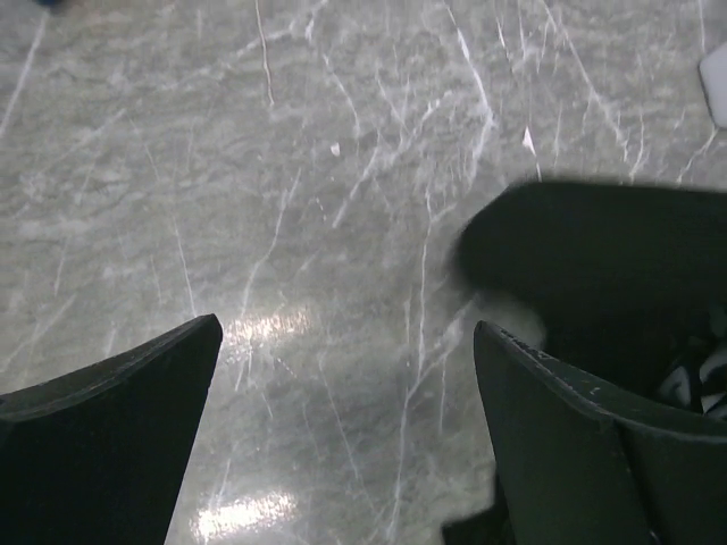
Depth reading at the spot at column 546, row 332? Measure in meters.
0.365 m
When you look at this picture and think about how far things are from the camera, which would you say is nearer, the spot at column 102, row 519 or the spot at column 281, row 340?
the spot at column 102, row 519
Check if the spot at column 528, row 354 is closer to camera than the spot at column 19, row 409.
no
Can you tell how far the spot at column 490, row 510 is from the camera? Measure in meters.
0.342 m
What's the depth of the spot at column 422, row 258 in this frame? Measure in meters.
0.372 m
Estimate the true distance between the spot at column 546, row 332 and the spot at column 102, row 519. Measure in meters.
0.346 m
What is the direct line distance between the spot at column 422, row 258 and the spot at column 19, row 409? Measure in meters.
0.321 m
